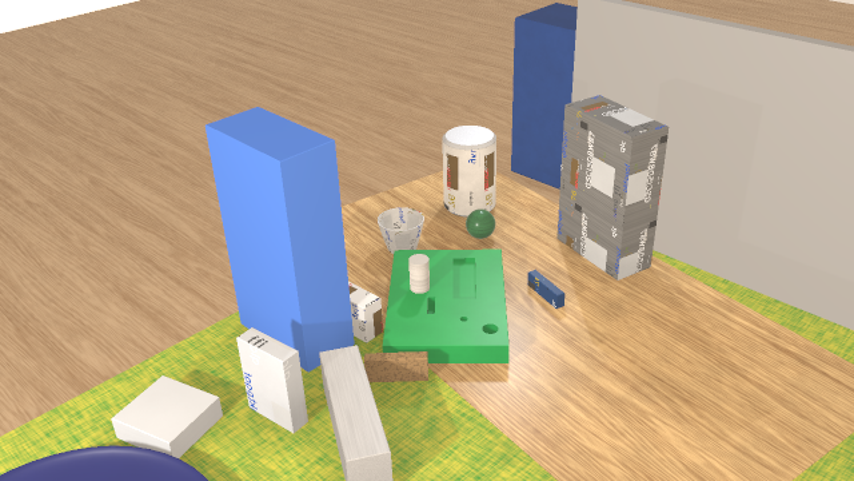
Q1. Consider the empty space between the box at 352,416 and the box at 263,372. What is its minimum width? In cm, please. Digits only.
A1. 2.2

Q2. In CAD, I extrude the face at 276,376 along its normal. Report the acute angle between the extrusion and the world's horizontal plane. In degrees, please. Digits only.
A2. 0

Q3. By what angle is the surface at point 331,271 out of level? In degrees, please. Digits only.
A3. 90

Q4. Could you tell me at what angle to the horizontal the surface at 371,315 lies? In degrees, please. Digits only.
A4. 90

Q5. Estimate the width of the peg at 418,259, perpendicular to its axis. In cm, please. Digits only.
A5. 2.3

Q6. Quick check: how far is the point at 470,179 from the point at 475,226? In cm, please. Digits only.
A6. 7.5

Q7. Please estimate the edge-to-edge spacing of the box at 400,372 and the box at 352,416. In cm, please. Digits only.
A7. 0.5

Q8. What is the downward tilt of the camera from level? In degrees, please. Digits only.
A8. 31

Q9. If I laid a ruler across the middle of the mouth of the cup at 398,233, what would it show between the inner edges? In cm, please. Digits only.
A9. 5.8

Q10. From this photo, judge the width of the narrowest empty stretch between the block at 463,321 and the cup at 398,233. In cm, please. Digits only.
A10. 1.9

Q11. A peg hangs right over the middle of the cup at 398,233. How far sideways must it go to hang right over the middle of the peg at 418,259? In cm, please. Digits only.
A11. 13.3

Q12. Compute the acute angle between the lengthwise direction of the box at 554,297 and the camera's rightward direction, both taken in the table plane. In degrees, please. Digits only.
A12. 61

